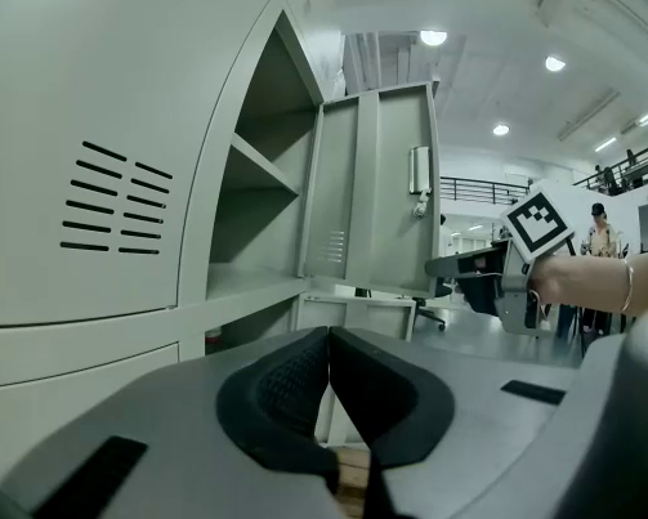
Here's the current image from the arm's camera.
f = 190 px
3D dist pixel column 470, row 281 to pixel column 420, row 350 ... 20 centimeters
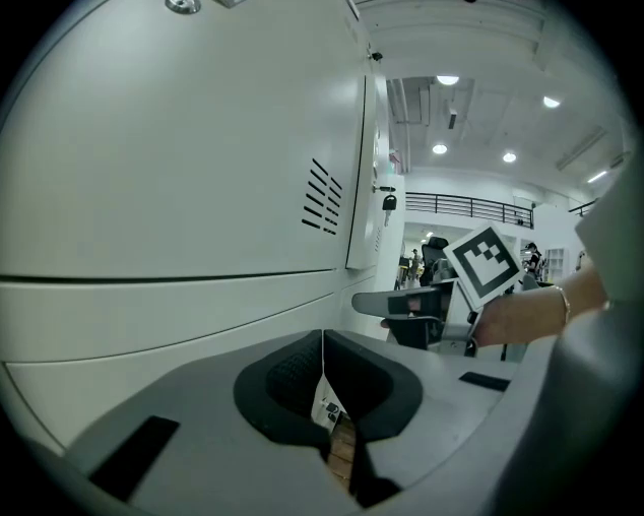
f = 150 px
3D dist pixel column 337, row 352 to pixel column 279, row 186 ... 12 centimeters
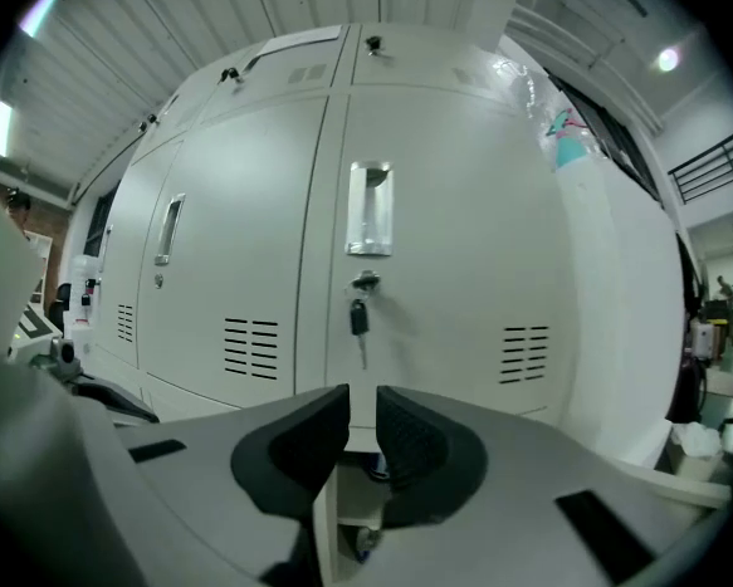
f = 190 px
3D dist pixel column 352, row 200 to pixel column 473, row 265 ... 14 centimeters
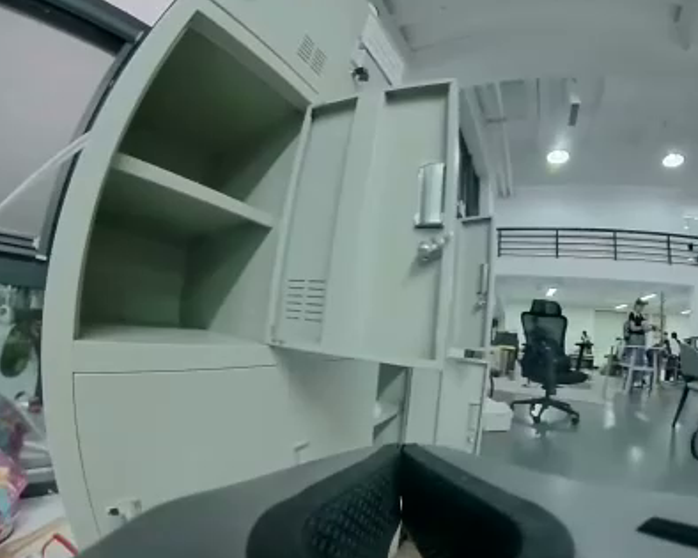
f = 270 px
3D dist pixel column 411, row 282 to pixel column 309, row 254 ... 17 centimeters
